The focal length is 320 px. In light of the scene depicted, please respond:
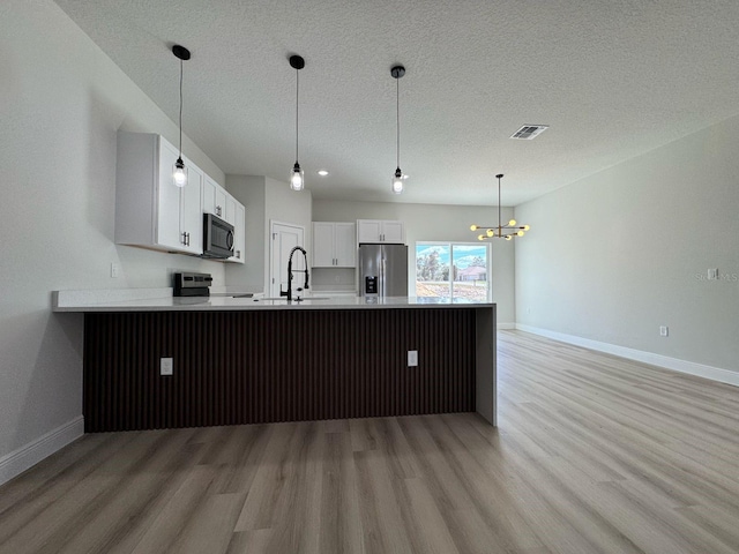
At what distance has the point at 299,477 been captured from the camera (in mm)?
1675

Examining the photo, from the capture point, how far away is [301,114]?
3.11 m

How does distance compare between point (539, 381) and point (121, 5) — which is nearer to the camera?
point (121, 5)

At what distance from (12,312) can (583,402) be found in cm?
394

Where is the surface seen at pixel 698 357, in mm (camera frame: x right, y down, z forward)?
(3651, 892, 3510)

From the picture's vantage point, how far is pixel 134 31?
82.7 inches

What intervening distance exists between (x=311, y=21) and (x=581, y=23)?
171cm

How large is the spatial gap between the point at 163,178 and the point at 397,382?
8.01ft

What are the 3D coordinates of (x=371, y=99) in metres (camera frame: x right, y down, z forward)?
(0.02, -1.60, 2.85)

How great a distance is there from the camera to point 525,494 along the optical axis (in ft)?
5.07

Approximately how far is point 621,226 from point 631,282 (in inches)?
30.8

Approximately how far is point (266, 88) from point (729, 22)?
3214 millimetres

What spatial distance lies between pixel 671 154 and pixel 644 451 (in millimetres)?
3644

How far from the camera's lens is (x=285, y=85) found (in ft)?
8.66

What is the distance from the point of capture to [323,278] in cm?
611

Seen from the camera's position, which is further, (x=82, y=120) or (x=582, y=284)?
(x=582, y=284)

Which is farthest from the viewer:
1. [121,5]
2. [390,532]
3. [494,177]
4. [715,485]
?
[494,177]

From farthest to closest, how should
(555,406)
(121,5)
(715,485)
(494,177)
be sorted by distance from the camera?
(494,177) → (555,406) → (121,5) → (715,485)

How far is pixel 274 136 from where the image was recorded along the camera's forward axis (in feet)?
11.6

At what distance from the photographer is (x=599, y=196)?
4762 mm

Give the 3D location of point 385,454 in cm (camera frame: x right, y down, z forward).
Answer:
(9, 107, 190)

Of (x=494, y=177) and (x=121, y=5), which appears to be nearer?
(x=121, y=5)

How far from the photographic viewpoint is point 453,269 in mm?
6871
